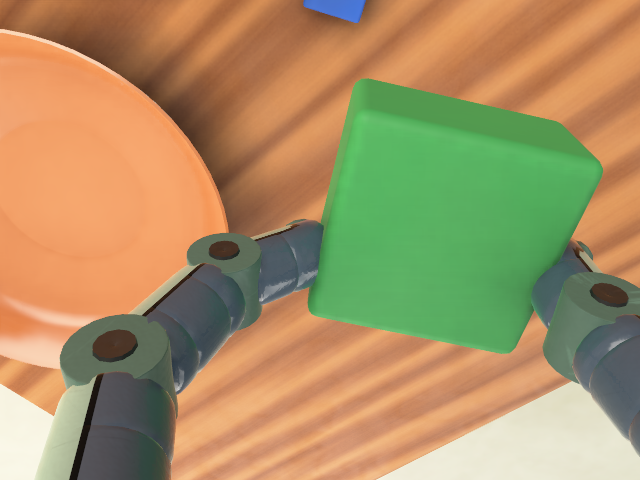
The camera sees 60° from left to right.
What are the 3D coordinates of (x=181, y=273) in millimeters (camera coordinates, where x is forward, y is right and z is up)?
(75, -19, -5)

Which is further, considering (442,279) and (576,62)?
(576,62)

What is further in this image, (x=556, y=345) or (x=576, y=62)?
(x=576, y=62)

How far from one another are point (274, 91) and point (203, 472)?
0.429 meters

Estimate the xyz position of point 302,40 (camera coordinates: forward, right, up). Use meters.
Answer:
(0.358, -0.011, 0.128)

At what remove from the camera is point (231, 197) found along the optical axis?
422 millimetres

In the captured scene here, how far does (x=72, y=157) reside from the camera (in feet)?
1.317

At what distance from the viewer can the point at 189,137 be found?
1.303 feet

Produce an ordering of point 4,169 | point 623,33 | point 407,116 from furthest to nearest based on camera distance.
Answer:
point 4,169, point 623,33, point 407,116

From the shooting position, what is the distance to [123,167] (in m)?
0.404

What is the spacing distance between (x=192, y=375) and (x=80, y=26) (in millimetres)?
357

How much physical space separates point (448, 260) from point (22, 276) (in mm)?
450

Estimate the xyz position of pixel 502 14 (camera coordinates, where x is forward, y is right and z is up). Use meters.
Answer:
(0.345, 0.113, 0.139)

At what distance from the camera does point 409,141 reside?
0.074 meters

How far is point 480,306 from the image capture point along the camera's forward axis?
86 mm

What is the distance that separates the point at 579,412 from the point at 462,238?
1875 mm

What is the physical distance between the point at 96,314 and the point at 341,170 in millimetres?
432

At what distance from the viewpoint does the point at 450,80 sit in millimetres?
368

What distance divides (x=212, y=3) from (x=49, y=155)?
163 millimetres

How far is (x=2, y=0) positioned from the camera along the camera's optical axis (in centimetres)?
35.3

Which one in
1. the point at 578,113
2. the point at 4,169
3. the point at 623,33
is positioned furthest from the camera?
the point at 4,169

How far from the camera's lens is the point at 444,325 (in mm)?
88

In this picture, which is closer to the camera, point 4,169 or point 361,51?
point 361,51
